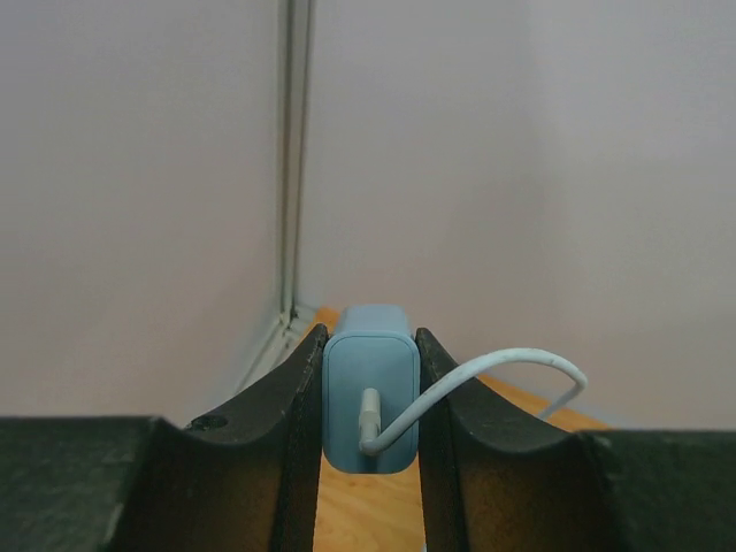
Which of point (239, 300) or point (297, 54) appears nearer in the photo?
point (297, 54)

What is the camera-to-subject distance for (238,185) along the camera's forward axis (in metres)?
0.52

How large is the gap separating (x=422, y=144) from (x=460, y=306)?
274 mm

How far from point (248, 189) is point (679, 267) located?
1.738 ft

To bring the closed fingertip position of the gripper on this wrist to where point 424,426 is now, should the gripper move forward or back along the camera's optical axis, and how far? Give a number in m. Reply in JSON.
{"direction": "back", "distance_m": 0.049}

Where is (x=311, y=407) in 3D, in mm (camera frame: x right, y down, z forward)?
(-13, 26, 91)

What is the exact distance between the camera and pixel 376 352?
0.12 m

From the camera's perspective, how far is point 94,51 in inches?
11.19

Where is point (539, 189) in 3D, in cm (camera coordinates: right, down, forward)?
(19.3, -10.6, 52.7)

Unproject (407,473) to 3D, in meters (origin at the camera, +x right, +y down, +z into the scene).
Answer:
(0.047, 0.284, 0.656)

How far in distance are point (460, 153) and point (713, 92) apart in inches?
9.62

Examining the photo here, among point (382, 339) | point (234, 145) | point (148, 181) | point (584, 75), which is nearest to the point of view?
point (382, 339)

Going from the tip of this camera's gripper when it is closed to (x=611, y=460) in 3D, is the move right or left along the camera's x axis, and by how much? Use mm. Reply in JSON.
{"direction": "right", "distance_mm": 19}

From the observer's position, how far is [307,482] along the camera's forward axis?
0.288 feet

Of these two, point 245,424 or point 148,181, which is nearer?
point 245,424

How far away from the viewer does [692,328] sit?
58.4cm

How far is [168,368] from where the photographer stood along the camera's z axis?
0.52 m

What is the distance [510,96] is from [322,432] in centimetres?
45.1

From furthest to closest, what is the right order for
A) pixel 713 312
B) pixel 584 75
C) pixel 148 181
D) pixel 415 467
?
pixel 415 467 > pixel 713 312 > pixel 584 75 > pixel 148 181

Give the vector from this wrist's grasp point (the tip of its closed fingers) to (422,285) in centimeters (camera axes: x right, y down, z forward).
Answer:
(7.4, -1.0, 55.4)

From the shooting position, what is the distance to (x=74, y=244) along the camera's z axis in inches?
12.67

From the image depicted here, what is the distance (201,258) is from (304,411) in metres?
0.46

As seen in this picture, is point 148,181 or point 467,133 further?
point 467,133

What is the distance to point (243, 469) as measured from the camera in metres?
0.05

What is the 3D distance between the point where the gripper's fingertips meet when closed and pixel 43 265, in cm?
27.4

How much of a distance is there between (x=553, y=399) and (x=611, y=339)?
182mm

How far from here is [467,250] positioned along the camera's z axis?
62.6cm
